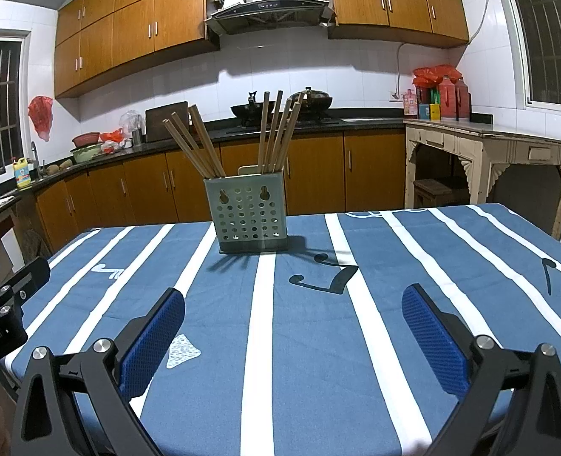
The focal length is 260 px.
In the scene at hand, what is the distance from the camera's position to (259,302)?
1.122 ft

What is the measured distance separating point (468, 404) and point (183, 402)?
0.823 feet

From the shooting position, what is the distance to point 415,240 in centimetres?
44.4

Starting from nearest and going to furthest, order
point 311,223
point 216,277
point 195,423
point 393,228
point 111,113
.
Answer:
point 195,423 → point 216,277 → point 393,228 → point 311,223 → point 111,113

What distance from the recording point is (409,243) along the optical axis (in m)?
0.440

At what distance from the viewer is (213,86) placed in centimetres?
185.9

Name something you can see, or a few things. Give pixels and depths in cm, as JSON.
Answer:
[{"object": "worn cream side table", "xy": [490, 154], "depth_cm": 69.4}, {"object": "pale green perforated utensil holder", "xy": [250, 212], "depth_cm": 43.8}]

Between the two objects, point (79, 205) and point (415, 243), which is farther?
point (79, 205)

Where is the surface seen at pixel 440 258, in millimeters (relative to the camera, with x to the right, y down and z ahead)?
(267, 55, 379)

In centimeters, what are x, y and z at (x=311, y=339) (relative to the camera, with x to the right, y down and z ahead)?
(3.3, 12.6, 27.5)

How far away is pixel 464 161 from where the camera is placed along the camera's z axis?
2.711ft

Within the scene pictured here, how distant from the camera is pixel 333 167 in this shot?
5.095 ft

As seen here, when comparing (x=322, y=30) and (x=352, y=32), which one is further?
(x=322, y=30)

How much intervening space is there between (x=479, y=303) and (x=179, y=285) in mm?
442

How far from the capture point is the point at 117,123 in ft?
6.487

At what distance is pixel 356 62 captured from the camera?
172.8 cm

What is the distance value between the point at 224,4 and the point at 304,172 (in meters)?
1.609

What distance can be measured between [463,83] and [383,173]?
108.1 centimetres
